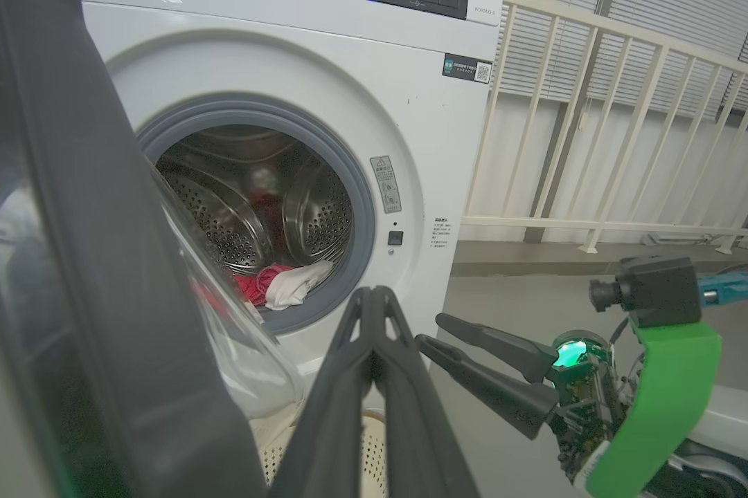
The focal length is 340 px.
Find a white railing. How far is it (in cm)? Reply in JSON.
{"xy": [690, 191], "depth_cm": 161.7}
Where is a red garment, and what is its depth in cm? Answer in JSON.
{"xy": [252, 284], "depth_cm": 55.9}
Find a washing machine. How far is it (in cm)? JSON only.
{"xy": [286, 94], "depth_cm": 38.3}
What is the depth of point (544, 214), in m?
1.633
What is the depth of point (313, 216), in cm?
79.5
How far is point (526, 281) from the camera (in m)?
1.492
